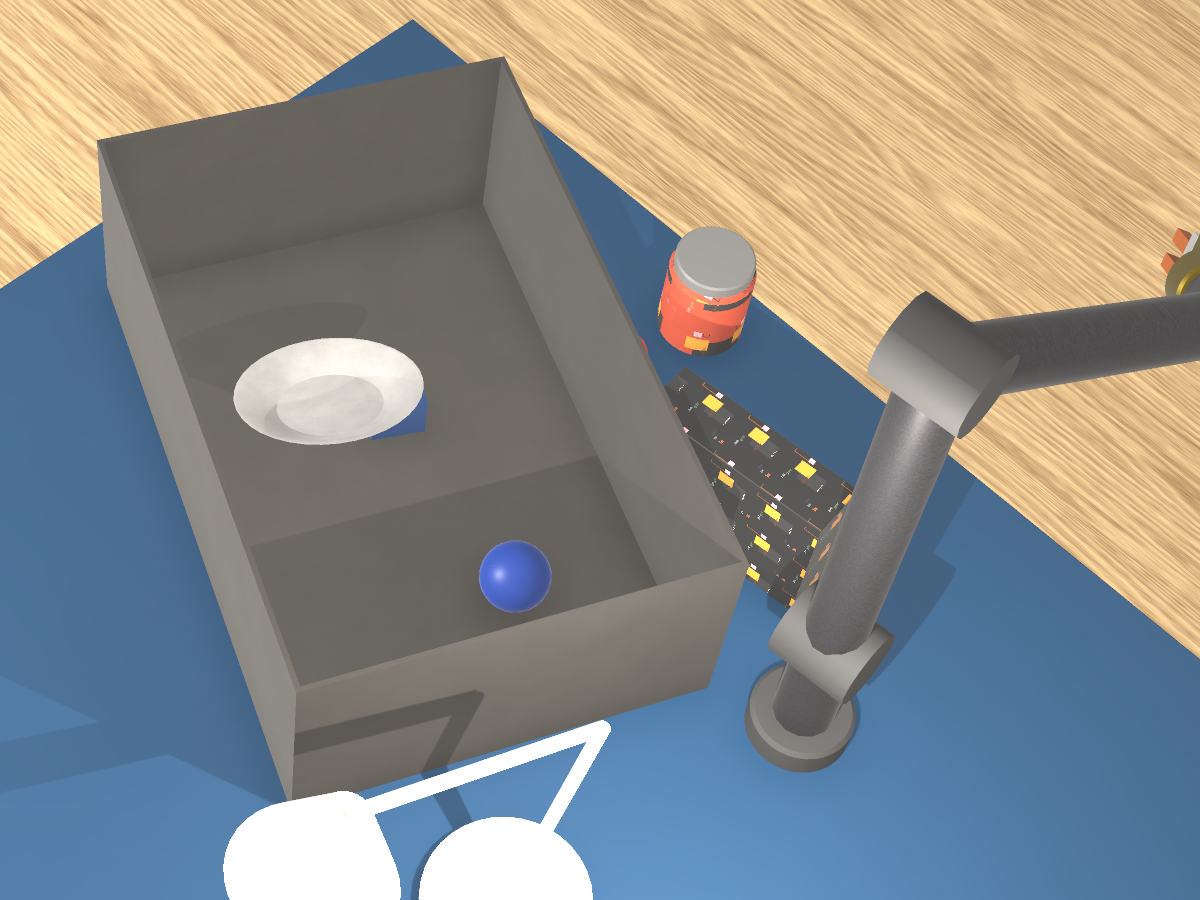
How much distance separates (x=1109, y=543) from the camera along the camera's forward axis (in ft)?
10.353

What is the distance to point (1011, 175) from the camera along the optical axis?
349.3 cm

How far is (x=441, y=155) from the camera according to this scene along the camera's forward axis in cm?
242.4

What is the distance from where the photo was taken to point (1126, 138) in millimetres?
3562

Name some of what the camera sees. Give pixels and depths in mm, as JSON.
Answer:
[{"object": "ball", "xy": [515, 576], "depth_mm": 2200}, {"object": "plate", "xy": [328, 391], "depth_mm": 2300}]

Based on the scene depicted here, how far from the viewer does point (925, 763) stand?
87.33 inches

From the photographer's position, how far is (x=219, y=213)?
2367 mm

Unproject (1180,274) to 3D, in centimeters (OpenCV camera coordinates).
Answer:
(51.0, -15.4, 212.8)

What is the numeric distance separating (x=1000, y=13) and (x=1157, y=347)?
1.865 m

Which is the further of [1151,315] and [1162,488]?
[1162,488]

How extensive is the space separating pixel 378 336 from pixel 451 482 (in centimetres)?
18.4

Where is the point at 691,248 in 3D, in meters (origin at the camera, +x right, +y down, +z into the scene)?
(0.090, -0.198, 2.378)

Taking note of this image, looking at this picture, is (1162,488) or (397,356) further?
(1162,488)

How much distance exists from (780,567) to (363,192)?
573 mm

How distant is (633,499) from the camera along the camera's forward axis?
228.8cm

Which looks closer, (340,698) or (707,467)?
(340,698)

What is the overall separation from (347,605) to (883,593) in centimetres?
52.9

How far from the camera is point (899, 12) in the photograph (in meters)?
3.649
